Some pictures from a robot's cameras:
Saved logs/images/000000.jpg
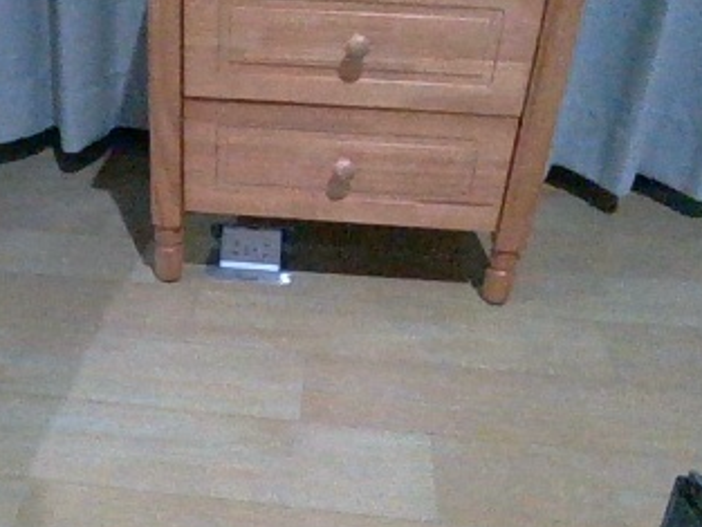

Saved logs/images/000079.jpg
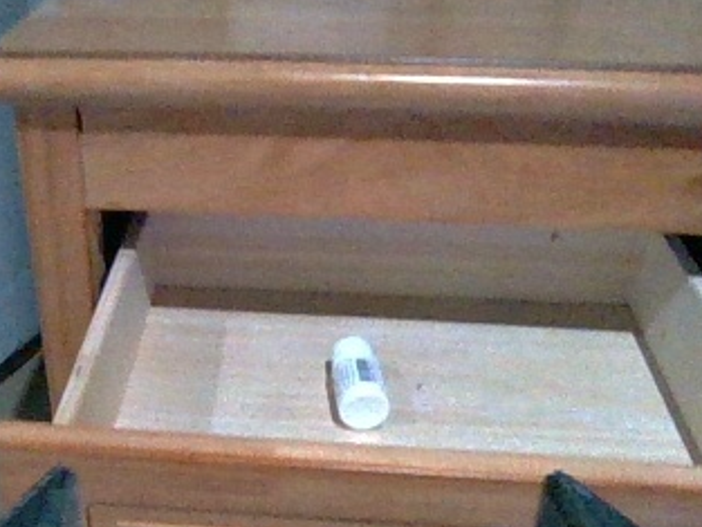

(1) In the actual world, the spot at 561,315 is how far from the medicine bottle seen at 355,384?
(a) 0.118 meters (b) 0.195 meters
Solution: (b)
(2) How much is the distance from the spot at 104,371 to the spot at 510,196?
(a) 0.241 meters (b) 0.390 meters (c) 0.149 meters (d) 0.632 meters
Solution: (a)
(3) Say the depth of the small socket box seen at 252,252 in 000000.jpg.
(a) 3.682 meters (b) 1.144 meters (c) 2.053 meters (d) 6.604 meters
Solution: (b)
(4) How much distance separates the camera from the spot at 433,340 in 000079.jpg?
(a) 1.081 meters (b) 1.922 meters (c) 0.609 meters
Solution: (c)
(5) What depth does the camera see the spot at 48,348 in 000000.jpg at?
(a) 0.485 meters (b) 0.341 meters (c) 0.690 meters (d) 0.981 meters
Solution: (d)
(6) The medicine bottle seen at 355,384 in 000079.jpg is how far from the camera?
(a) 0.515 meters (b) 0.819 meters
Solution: (a)
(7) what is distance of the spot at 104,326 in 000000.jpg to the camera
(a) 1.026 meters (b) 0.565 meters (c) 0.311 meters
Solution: (a)
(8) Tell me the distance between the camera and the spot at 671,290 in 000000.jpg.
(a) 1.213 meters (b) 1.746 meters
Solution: (a)
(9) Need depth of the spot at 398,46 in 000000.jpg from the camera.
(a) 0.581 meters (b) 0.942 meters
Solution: (b)
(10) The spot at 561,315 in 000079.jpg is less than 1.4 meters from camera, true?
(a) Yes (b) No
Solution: (a)
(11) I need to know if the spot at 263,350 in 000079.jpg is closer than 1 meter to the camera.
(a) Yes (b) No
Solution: (a)
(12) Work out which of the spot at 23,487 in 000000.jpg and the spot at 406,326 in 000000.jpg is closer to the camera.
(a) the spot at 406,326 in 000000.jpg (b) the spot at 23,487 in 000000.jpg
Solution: (b)
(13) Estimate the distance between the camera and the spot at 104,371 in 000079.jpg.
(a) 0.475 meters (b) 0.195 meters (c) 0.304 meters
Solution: (a)
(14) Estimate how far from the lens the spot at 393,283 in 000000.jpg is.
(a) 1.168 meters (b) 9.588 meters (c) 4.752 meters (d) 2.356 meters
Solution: (a)
